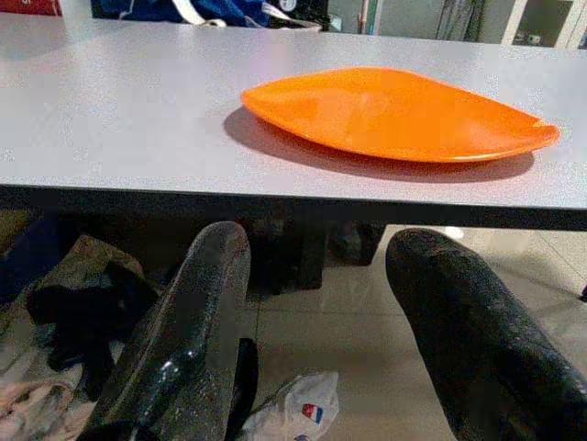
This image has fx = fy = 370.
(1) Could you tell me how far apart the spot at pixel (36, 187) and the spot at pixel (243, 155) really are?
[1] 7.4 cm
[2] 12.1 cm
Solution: 2
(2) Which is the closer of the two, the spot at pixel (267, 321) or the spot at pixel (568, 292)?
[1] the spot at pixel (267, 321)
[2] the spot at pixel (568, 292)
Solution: 1
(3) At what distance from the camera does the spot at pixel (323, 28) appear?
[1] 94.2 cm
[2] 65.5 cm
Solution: 1
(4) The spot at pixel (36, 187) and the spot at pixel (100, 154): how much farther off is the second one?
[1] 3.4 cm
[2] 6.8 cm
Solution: 1
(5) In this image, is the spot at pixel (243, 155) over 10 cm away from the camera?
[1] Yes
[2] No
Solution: 1
